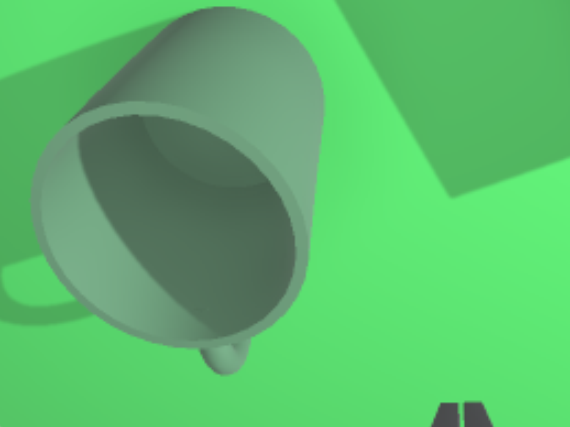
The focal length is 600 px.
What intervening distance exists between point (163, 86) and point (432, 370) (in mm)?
201

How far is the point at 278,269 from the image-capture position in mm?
162

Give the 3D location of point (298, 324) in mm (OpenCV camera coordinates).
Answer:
(5, 49, 264)

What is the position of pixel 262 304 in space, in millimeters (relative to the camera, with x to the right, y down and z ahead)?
(-6, 24, 156)

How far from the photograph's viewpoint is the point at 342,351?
0.888 feet

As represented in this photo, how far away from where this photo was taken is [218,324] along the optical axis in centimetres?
16.1

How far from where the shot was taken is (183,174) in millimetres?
222

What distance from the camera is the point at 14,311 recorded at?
282 mm

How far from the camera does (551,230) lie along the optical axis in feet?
0.74

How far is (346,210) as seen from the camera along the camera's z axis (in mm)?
229

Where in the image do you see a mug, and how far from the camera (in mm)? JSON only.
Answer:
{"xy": [183, 192], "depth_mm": 214}

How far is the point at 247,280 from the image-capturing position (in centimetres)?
17.2
